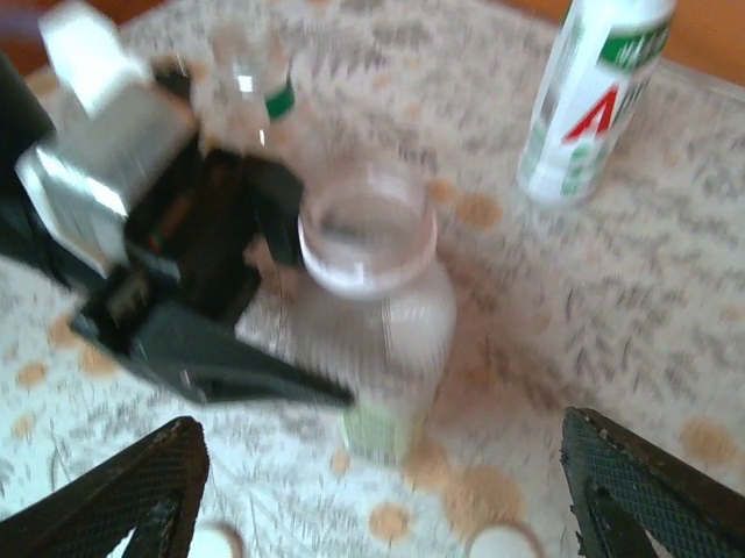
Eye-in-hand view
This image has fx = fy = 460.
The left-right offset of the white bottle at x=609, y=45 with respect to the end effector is 13.1 cm right.
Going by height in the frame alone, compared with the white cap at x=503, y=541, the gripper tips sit higher.
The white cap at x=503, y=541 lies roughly 19.7 cm from the fingertips.
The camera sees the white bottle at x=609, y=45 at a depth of 25.5 cm.
